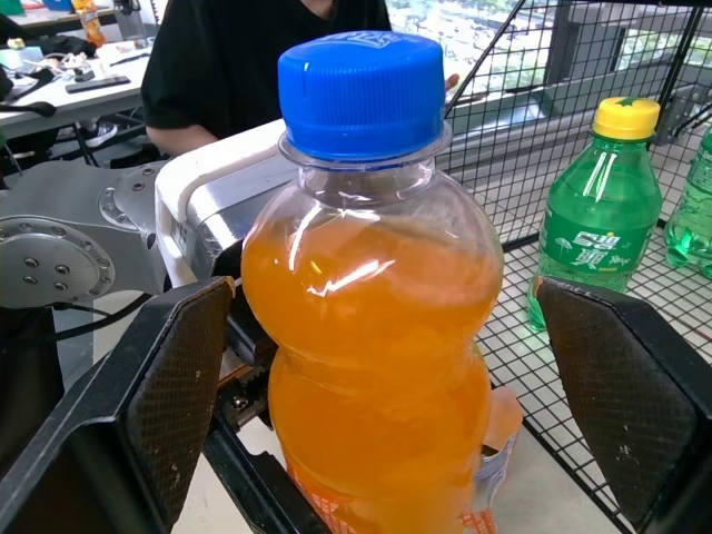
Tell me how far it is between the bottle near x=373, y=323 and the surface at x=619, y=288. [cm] Roughly 26.2 centimetres
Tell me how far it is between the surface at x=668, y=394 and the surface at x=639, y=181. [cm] Roughly 22.6 centimetres
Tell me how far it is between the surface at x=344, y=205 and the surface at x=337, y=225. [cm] Roughly 0.4 centimetres
